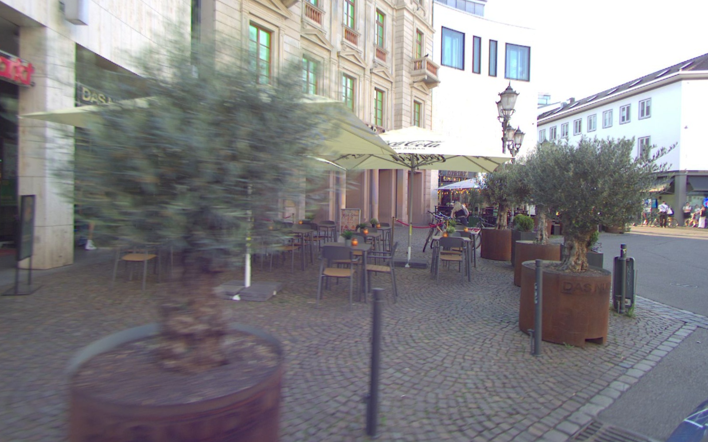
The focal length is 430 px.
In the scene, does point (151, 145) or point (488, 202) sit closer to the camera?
point (151, 145)

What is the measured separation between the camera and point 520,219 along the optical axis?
9450mm

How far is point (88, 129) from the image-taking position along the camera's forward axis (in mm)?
1533

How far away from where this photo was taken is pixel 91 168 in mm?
1637

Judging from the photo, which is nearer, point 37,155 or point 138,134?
point 37,155

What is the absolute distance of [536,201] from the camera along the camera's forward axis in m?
5.06

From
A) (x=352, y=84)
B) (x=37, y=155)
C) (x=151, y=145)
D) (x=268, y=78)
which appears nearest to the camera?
(x=37, y=155)

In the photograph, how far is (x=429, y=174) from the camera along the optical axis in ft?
88.1

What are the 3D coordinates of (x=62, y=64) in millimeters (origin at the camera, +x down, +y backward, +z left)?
(-605, -1698, 1162)

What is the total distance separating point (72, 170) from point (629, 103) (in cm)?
4586

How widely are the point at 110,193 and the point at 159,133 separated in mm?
327

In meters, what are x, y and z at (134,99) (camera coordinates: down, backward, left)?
(-0.51, -1.84, 0.95)

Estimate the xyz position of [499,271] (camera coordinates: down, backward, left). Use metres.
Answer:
(1.01, -9.08, -3.06)

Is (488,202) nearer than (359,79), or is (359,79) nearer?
(359,79)

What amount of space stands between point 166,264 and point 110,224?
22.9 feet

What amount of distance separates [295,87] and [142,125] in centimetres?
78

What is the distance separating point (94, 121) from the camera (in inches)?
61.3

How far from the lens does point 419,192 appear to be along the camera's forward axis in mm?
26599

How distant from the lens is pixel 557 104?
200ft

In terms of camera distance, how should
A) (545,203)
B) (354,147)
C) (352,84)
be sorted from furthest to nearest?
1. (354,147)
2. (545,203)
3. (352,84)

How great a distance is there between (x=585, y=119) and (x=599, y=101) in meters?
2.79

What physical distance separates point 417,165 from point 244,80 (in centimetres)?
815

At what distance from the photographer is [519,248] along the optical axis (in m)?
7.78
